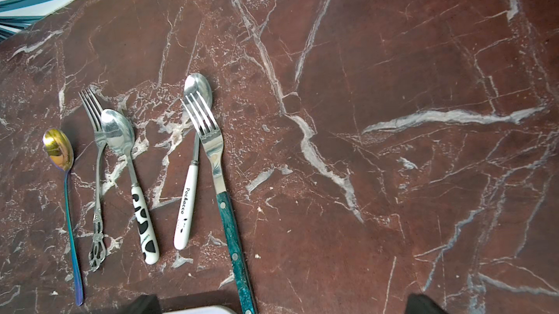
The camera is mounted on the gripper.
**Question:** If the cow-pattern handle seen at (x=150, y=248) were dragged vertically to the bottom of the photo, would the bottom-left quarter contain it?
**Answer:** yes

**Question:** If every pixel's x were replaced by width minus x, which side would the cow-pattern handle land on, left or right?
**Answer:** right

